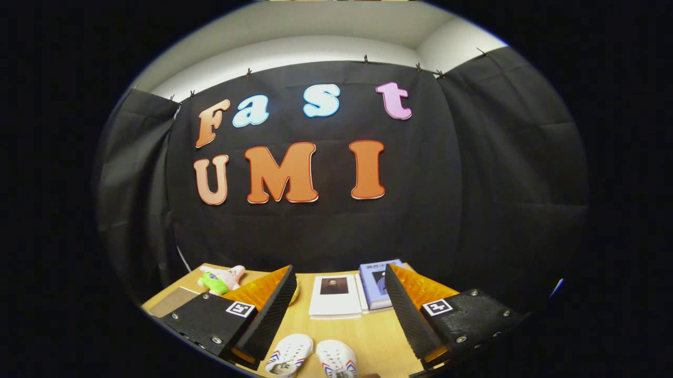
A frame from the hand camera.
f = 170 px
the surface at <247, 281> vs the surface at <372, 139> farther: the surface at <372, 139>
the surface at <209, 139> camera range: 74.4 centimetres
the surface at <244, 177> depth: 77.4 centimetres
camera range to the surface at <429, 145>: 80.5 centimetres
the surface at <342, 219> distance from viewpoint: 82.2 centimetres
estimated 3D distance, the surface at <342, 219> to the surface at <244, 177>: 55.1 centimetres
